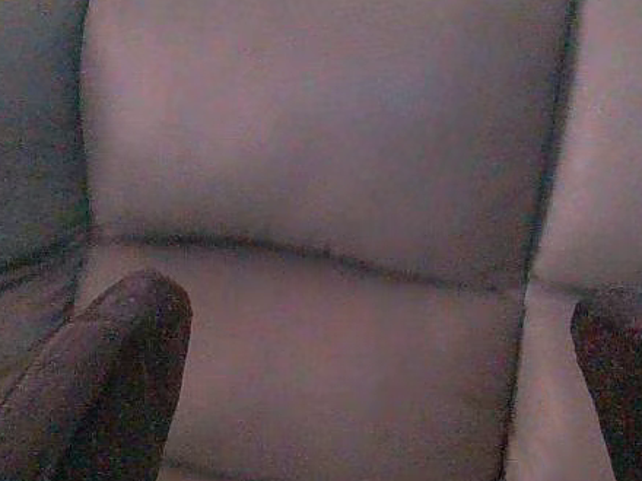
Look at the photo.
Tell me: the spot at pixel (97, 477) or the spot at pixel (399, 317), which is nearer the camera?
The spot at pixel (97, 477) and the spot at pixel (399, 317) differ in depth, and the closer of them is the spot at pixel (97, 477).
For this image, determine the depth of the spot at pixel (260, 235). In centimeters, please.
The spot at pixel (260, 235) lies at roughly 63.0 centimeters from the camera.
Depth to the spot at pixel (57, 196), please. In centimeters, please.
The depth of the spot at pixel (57, 196) is 72.1 centimeters.
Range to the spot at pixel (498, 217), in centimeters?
From the viewpoint of this photo, the spot at pixel (498, 217) is 56.4 centimeters away.
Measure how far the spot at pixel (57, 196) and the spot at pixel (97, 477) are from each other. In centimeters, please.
From the spot at pixel (57, 196) to the spot at pixel (97, 477) it is 72.3 centimeters.
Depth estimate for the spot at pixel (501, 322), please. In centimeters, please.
The spot at pixel (501, 322) is at a depth of 59.0 centimeters.
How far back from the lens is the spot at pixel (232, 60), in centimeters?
The camera's distance to the spot at pixel (232, 60) comes out to 58.6 centimeters.
